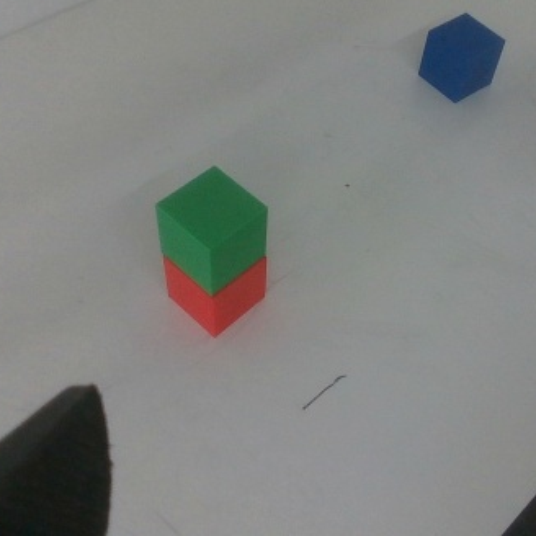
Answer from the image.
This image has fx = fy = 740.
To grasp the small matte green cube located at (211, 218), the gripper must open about three inches.
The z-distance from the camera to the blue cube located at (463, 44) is twenty-six inches.
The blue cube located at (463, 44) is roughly three inches across.
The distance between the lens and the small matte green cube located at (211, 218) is eighteen inches.
